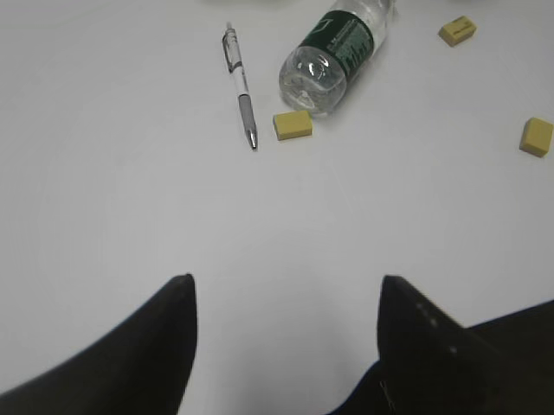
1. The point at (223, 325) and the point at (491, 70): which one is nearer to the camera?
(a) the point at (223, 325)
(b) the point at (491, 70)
a
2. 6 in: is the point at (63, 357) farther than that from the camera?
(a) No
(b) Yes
b
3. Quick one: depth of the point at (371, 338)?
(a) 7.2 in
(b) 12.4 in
b
